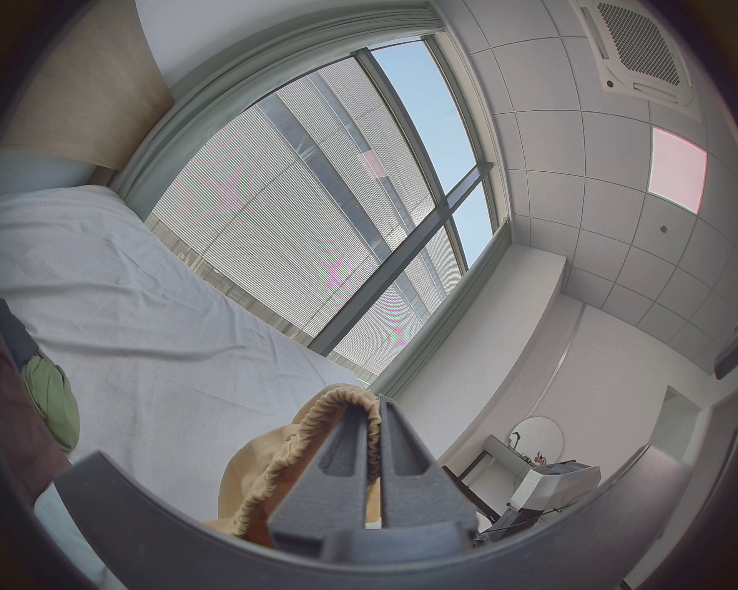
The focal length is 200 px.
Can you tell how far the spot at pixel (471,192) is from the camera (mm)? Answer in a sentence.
The estimated depth of the spot at pixel (471,192) from the camera is 1724 mm.
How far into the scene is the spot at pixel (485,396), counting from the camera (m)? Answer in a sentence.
The spot at pixel (485,396) is at a depth of 1.575 m.
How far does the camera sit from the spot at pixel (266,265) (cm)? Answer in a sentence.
The spot at pixel (266,265) sits 109.3 cm from the camera.
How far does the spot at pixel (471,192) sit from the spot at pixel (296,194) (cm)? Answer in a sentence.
Between the spot at pixel (296,194) and the spot at pixel (471,192), the distance is 165.3 cm.
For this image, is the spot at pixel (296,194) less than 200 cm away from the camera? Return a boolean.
True
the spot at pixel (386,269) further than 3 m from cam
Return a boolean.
False
